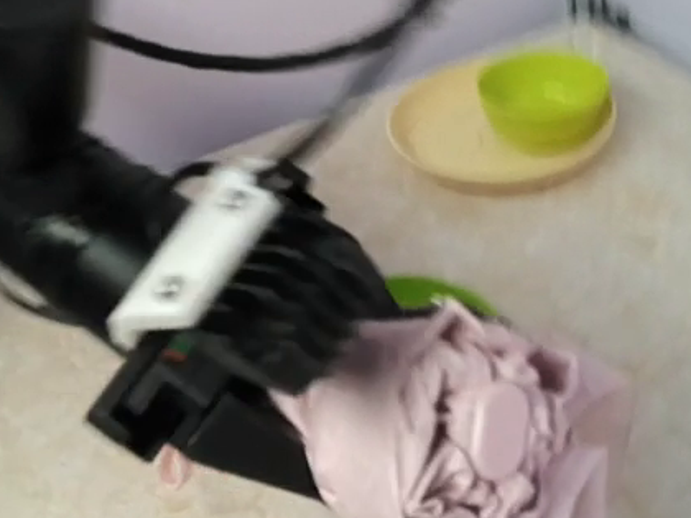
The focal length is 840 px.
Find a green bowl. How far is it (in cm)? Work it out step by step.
Pixel: (545, 94)
Opposite edges: (481, 100), (609, 100)
Size in the image = 609 - 481 = 128 px
Real size: about 10.9 cm
Depth = focal length * real size / size in the image = 840 * 10.9 / 128 = 71.5 cm
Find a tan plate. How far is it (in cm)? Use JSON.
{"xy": [440, 127], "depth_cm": 75.8}
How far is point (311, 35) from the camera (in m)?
0.85
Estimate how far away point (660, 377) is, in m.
0.48
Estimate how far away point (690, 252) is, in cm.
55.5
